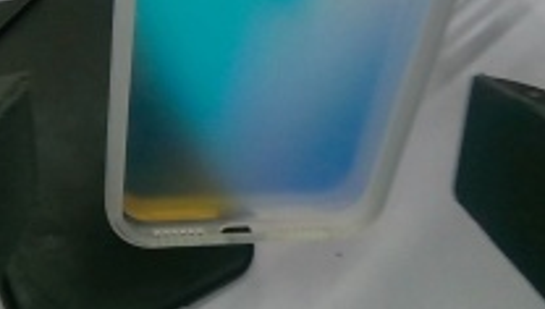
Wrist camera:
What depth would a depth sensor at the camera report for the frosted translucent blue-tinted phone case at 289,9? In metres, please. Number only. 0.121
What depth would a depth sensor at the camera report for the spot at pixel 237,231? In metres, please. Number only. 0.154
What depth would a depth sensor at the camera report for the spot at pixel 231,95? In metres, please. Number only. 0.130
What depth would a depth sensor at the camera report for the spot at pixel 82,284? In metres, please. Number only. 0.157
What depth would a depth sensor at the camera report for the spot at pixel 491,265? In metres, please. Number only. 0.240
